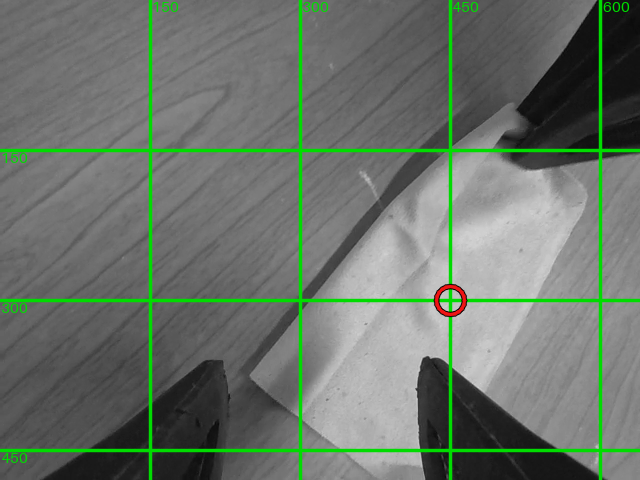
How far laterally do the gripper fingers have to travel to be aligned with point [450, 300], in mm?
About 45 mm right, I think.
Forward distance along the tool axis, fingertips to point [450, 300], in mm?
About 46 mm, forward only.
